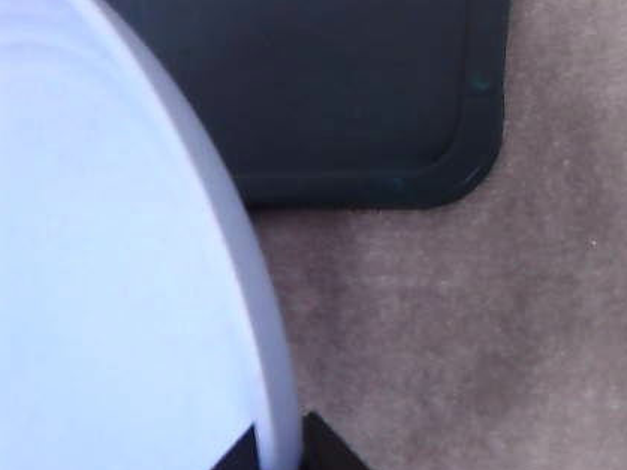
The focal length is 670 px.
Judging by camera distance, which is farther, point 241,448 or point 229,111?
point 229,111

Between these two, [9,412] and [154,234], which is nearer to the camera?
[154,234]

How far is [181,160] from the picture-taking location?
0.092 meters

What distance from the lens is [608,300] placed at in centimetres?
19.9

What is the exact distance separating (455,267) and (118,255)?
116 millimetres

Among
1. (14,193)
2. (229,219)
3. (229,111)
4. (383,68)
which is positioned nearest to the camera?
(229,219)

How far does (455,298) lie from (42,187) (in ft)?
0.420

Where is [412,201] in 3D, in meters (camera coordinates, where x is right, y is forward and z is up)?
(0.032, 0.225, 0.011)

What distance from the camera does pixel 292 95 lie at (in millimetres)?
255

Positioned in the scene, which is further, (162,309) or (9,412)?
(9,412)

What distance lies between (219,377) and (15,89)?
0.275 feet

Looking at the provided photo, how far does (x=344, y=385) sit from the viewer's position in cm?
22.7

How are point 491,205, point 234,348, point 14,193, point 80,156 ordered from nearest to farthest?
point 234,348 < point 80,156 < point 14,193 < point 491,205

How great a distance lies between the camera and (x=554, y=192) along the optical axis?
0.213 metres

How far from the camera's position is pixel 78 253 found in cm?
15.5

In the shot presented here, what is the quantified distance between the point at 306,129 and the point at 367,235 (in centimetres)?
4.6

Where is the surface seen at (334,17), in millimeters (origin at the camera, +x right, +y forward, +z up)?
(8, 255, 80)

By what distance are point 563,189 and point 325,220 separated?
79 millimetres

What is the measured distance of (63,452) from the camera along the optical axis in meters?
0.174

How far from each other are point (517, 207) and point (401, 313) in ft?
0.162

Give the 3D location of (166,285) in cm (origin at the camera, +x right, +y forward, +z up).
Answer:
(-3.0, 13.5, -1.0)

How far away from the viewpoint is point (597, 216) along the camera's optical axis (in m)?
0.206

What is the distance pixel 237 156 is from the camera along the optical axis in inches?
10.24
